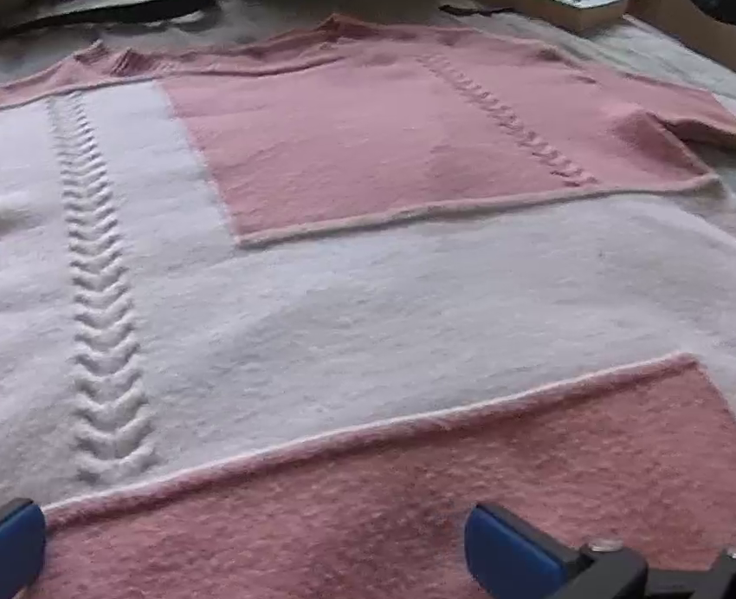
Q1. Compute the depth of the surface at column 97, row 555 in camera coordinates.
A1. 13.3 cm

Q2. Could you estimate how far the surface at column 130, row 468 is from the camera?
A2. 15.4 cm

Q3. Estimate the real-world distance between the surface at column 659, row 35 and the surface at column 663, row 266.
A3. 70.6 cm

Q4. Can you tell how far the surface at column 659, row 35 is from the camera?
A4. 79.9 cm

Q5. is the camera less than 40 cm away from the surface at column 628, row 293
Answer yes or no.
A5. yes

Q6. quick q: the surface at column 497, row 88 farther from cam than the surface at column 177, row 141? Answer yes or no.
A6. yes

